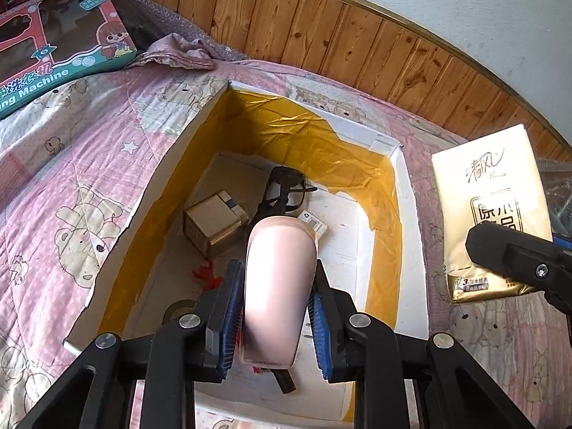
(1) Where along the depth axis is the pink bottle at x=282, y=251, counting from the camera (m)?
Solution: Roughly 0.09 meters from the viewpoint.
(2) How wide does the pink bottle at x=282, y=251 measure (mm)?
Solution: It measures about 22 millimeters.
